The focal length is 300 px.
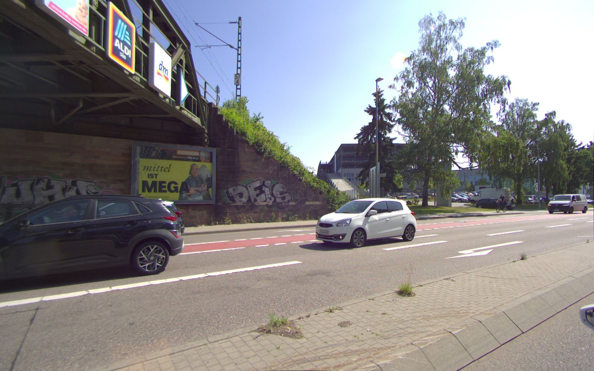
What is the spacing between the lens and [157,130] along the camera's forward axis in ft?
53.9

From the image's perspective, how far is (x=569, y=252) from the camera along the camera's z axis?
6.63m

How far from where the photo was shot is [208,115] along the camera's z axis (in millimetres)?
17240

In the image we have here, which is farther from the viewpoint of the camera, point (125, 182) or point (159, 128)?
point (159, 128)

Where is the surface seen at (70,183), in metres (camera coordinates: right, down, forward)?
(-9.71, -0.17, 12.95)

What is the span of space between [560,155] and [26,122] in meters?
61.8

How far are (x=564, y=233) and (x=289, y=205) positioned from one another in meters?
13.0

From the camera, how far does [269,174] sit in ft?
60.0

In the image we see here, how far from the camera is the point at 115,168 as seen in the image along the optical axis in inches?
546

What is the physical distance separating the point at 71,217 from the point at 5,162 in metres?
9.61

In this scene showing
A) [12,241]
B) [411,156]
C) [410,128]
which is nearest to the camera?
[12,241]

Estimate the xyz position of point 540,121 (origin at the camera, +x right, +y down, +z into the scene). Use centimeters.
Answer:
(3377, -886, 4267)

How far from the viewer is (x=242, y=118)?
17.6 metres

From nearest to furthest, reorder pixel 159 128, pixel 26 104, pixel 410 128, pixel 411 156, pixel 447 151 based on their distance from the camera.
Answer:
pixel 26 104 → pixel 159 128 → pixel 447 151 → pixel 411 156 → pixel 410 128

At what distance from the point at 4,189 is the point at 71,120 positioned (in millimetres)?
4053

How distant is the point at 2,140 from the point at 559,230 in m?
22.3

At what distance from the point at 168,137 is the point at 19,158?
6291 millimetres

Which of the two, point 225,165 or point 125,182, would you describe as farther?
point 225,165

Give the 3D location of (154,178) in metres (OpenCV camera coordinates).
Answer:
(-6.91, -0.43, 14.53)

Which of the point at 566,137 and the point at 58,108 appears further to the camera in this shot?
the point at 566,137

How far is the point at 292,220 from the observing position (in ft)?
58.5

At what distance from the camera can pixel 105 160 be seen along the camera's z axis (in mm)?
13672

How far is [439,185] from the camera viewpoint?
37.1m
